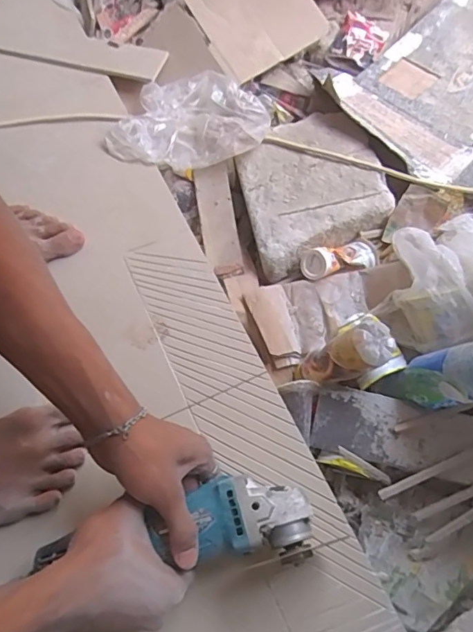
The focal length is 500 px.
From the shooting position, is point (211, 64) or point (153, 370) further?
point (211, 64)

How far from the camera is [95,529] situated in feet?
1.324

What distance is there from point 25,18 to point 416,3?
0.725 m

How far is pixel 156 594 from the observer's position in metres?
0.404

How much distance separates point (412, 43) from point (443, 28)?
0.067 meters

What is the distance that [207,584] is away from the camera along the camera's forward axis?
482mm

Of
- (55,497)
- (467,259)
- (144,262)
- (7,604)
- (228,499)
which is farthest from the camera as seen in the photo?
(144,262)

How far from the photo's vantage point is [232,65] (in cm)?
83.5

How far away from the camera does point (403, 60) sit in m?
0.866

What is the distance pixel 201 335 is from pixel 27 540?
0.286 meters

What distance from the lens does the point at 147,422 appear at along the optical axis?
43.0 centimetres

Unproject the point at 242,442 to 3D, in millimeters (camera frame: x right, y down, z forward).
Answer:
(7, 140, 552)

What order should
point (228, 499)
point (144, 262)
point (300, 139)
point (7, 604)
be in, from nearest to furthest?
1. point (7, 604)
2. point (228, 499)
3. point (144, 262)
4. point (300, 139)

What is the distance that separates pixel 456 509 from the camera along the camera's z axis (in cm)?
57.1

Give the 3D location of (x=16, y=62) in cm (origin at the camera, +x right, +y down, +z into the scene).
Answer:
(-38.5, -44.4, 87.4)

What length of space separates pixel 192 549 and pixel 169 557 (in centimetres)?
2.2

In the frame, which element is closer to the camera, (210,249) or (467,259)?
(467,259)

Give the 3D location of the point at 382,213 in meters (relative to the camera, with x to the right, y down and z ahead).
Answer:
(0.206, -0.144, 0.697)

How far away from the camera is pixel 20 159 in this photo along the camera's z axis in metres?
0.786

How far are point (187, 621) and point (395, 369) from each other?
35.1 cm

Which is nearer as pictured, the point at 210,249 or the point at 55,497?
the point at 55,497

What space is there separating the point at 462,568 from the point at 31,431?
48.3 centimetres

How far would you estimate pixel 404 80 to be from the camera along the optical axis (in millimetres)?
846
